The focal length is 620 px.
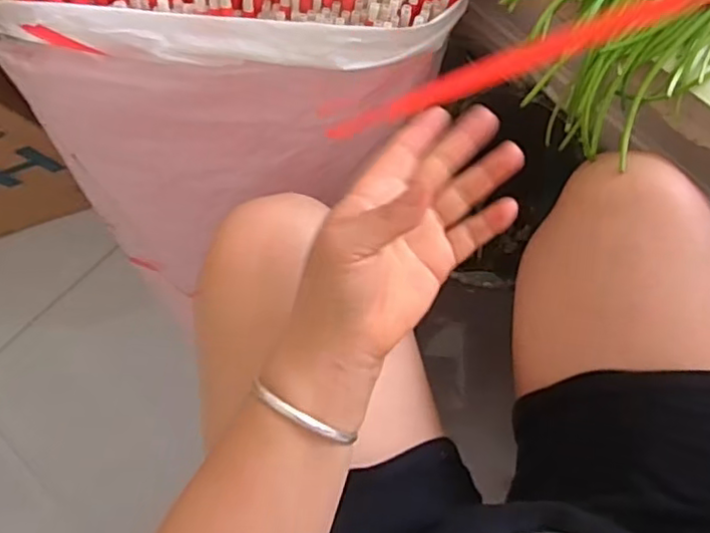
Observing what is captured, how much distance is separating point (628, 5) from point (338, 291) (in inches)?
12.41

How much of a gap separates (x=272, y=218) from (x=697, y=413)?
33.0 centimetres

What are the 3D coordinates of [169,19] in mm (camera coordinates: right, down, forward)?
(-140, -191, 480)

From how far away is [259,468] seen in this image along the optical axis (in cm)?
35.5

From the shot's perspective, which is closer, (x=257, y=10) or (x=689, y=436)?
(x=689, y=436)

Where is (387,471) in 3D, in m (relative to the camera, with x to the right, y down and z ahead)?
(0.026, 0.134, 0.451)

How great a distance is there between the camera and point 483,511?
0.440 m

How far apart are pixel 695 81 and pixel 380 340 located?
11.71 inches

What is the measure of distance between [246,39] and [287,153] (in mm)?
127

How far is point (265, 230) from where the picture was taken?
468 mm

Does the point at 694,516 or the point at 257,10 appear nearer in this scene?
the point at 694,516

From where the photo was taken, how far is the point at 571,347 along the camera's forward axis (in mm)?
470

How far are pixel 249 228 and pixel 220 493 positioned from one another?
181mm

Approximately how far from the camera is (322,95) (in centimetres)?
53.2

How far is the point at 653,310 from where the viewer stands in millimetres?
424

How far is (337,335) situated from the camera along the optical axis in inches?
13.87

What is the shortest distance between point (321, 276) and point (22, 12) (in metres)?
0.348

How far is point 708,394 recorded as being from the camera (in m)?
0.421

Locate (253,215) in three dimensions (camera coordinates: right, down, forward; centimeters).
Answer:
(-7.3, -4.1, 48.0)

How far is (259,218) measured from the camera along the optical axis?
47.6 cm
